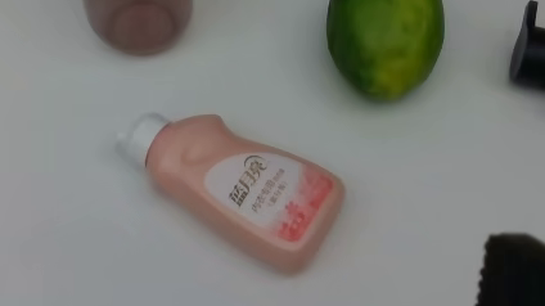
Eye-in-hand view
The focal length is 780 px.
**Question:** Counting the pink soap bottle at (x=262, y=197) and the green fruit at (x=384, y=14), how many lie further left in the image than the green fruit at (x=384, y=14): one or none?
**Answer:** one

**Question:** If the pink soap bottle at (x=262, y=197) and the green fruit at (x=384, y=14) traded places in a tray, with the green fruit at (x=384, y=14) moving to where the pink soap bottle at (x=262, y=197) is, which way in the image would the green fruit at (x=384, y=14) move, left or right?
**Answer:** left

